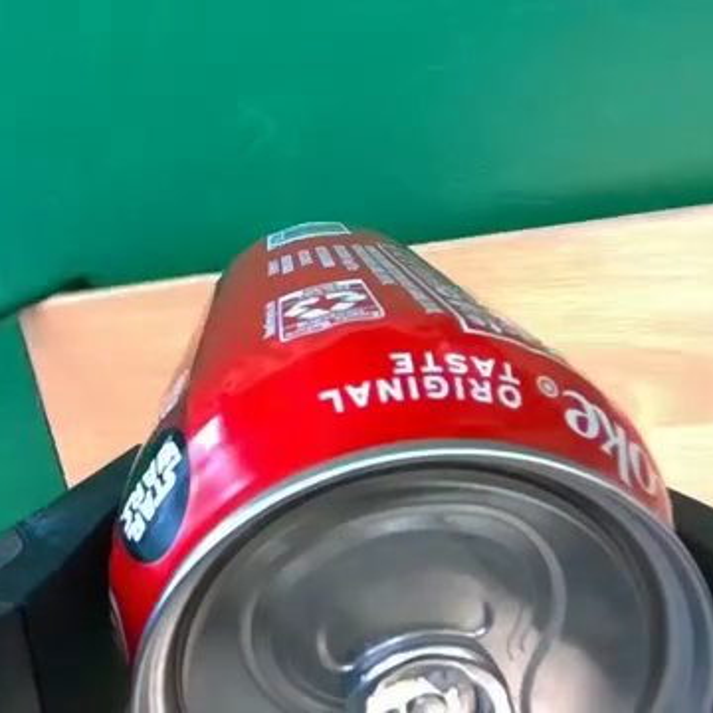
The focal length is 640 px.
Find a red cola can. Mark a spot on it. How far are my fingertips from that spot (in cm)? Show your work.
Where the fingertips would meet: at (366, 474), depth ~ 11.0 cm
Red cola can: at (401, 551), depth ~ 6.9 cm
Ahead = object depth - fingertip depth = 6.9 - 11.0 = -4.1 cm
Right of the fingertips ~ 0.0 cm
Down from the fingertips ~ 0.1 cm
Distance = sqrt(ahead**2 + right**2 + down**2) = sqrt((-4.1)**2 + 0.0**2 + 0.1**2) = 4.1 cm
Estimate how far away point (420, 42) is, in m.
0.227
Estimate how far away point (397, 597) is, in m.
0.070
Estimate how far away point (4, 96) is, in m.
0.238
